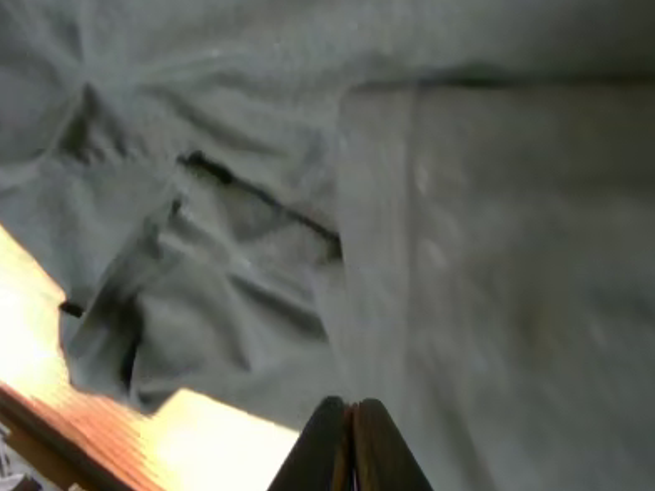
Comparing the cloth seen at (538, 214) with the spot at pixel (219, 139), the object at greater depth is the spot at pixel (219, 139).
